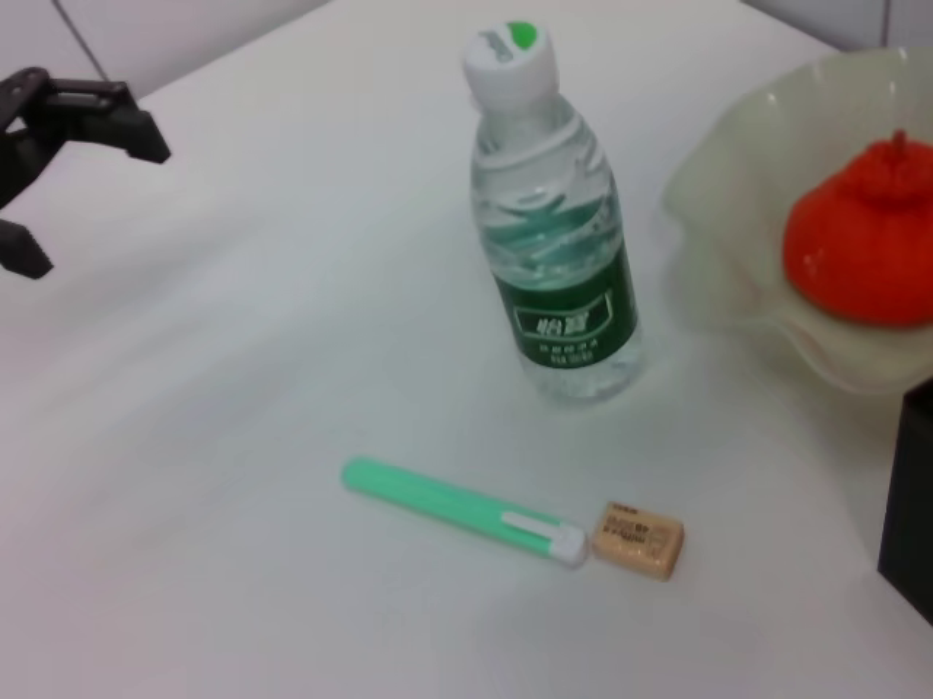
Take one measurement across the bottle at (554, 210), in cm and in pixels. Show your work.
True size ≈ 5.8 cm
Edge pixels: (475, 228), (617, 197)
Apparent size = sqrt((617 - 475)^2 + (228 - 197)^2) = 145 px
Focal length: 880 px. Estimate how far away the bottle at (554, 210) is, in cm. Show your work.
Distance from the camera = focal length * true size / apparent size = 880 * 5.8 / 145 = 35.2 cm
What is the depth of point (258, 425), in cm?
46.9
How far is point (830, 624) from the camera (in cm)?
32.8
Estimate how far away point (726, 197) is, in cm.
43.3
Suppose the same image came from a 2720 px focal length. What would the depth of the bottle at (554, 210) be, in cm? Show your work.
Distance from the camera = focal length * true size / apparent size = 2720 * 5.8 / 145 = 108.8 cm
